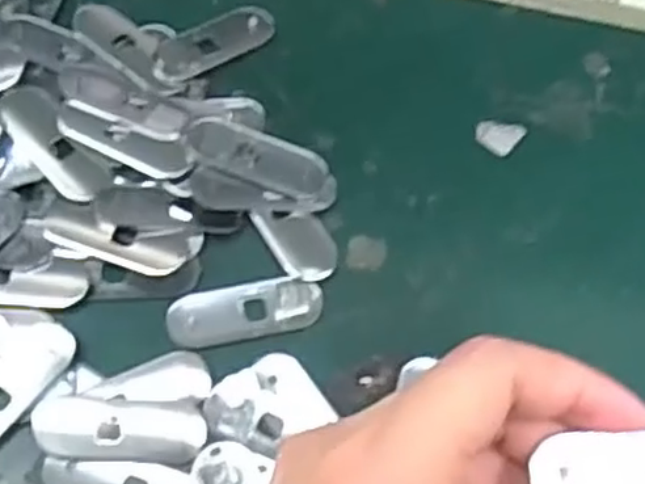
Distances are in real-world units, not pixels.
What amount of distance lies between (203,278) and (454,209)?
0.300 ft

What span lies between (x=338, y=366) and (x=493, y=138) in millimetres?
105

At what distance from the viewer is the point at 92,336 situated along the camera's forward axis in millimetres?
280

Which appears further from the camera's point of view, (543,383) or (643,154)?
(643,154)

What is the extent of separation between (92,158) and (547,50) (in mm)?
178

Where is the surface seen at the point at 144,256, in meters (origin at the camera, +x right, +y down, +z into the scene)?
(-0.059, 0.005, 0.289)

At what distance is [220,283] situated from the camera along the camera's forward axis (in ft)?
0.955

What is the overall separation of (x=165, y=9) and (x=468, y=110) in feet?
0.408

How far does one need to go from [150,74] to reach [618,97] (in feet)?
0.578

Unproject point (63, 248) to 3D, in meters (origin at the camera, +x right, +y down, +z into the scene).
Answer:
(-0.087, 0.002, 0.290)

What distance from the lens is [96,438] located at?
26.3 cm

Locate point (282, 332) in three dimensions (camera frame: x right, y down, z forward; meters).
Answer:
(-0.013, 0.030, 0.284)

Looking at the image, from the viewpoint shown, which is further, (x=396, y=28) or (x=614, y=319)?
(x=396, y=28)

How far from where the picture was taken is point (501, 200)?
0.310 meters

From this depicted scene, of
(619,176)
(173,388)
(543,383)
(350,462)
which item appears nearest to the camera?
(350,462)

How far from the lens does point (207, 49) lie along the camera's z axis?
1.073 ft

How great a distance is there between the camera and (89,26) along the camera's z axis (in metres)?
0.327

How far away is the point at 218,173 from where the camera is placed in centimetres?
30.1

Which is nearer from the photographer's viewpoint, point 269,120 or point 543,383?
point 543,383

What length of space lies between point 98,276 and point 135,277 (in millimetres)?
12

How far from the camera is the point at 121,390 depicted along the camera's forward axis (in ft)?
0.890

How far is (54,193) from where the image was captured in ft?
0.971

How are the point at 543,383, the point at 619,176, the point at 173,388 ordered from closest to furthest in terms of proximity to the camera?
the point at 543,383
the point at 173,388
the point at 619,176
